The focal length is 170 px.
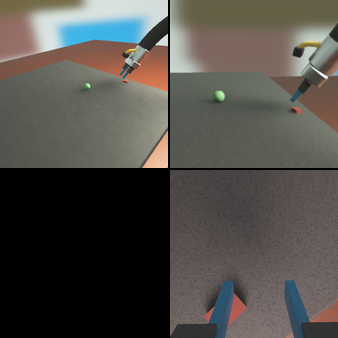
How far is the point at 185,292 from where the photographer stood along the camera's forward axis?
0.463 feet

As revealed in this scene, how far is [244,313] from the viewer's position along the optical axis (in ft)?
0.458

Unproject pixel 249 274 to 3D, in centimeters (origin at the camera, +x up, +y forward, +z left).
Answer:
(-1.8, 14.7, 0.4)

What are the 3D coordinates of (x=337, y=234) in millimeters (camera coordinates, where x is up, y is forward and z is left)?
(19, 161, -79)

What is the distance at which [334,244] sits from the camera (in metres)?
0.158

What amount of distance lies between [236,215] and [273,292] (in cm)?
7.6

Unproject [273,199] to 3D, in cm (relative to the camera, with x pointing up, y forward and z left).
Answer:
(5.2, 16.6, -1.8)

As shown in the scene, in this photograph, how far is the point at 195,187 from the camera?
16.4 cm

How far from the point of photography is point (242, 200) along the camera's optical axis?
164mm

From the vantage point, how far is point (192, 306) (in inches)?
5.47

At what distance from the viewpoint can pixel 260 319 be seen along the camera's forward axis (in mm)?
139

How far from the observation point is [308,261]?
0.501 feet

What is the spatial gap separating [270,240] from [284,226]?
0.063 ft

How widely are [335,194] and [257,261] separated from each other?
0.345 ft

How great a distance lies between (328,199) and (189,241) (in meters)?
0.138

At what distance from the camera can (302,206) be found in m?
0.166
